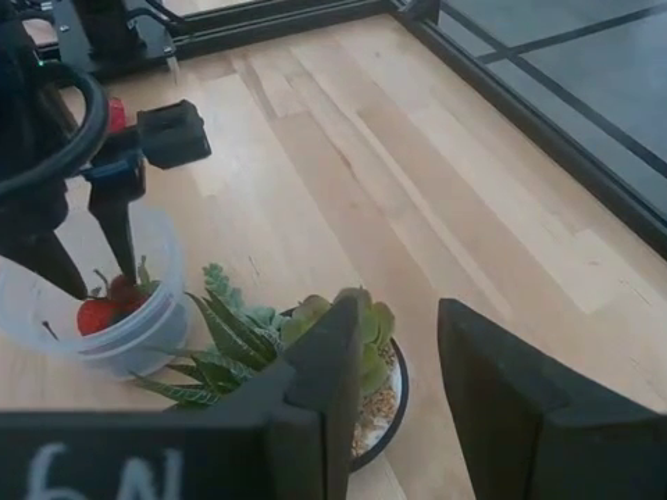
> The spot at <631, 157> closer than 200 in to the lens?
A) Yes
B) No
A
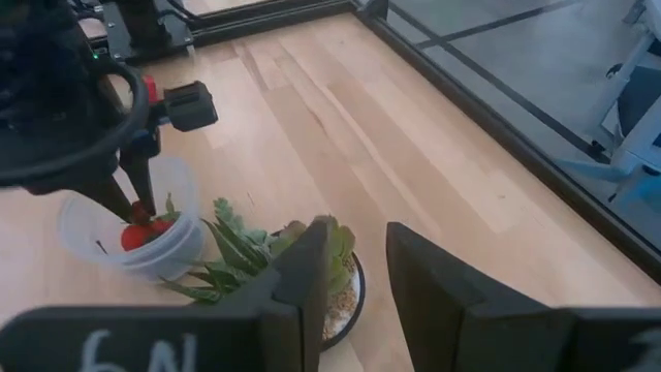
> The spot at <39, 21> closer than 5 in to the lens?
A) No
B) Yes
A
